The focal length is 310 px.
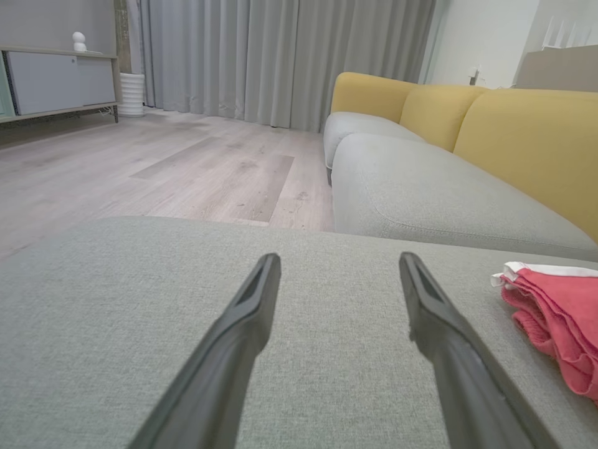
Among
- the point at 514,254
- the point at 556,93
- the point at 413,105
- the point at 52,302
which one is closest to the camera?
the point at 52,302

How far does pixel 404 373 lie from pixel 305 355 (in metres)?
0.07

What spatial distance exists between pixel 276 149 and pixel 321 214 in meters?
1.26

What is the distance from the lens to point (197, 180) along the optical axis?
1636 millimetres

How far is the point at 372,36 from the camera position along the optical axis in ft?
10.45

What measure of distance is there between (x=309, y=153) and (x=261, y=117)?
52.09 inches

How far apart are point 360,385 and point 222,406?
16.0cm

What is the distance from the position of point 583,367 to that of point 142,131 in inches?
110.03

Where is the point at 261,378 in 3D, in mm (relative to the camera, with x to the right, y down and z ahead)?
(-24, 99, 197)

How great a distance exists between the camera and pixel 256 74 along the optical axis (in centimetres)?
341.0

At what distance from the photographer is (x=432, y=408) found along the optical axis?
0.588ft

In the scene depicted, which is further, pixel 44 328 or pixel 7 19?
pixel 7 19

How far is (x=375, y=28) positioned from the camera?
315.1 cm

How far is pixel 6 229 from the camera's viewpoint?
1.04 m

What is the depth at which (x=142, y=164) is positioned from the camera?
69.53 inches

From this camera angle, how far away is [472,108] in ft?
4.60

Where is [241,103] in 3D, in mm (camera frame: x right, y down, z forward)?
(-628, -1344, 3543)

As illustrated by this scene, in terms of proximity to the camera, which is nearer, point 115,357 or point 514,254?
point 115,357

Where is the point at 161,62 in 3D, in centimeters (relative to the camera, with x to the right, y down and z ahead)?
(-142.7, -169.2, 340.0)

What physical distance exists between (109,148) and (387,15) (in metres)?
2.88

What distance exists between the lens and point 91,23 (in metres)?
2.58

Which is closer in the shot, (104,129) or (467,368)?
(467,368)

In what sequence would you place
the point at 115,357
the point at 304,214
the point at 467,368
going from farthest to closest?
the point at 304,214, the point at 115,357, the point at 467,368
